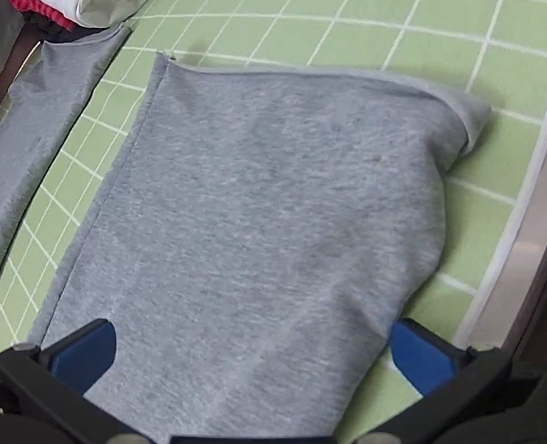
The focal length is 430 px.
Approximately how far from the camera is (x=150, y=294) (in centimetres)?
22.8

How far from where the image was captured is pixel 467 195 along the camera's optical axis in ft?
0.518

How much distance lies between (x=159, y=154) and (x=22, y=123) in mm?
307

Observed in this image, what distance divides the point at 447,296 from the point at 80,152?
1.016ft

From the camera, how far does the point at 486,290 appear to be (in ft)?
0.464

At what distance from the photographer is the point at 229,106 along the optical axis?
0.249m

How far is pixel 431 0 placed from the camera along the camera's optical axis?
0.200 meters

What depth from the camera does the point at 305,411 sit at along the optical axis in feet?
0.506

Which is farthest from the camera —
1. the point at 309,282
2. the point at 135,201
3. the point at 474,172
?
the point at 135,201

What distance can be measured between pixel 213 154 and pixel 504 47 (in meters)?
0.167

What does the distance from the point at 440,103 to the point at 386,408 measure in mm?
125

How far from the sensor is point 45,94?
0.439 m

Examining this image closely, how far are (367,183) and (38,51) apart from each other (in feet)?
1.946

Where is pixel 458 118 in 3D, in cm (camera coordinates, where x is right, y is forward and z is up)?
(7.7, 16.1, 4.2)

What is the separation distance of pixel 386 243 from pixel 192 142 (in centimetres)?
14.3

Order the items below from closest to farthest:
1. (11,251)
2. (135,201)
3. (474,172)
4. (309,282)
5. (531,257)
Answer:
1. (531,257)
2. (474,172)
3. (309,282)
4. (135,201)
5. (11,251)

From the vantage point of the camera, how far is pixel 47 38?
19.91 inches

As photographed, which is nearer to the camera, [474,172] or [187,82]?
[474,172]

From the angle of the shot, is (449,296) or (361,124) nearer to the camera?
(449,296)

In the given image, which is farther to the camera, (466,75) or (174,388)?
(174,388)

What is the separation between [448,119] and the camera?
162mm

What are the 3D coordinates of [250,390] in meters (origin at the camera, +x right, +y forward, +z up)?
(-0.009, 0.170, -0.071)

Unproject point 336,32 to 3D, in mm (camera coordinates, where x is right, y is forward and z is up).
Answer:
(37, 227, 109)
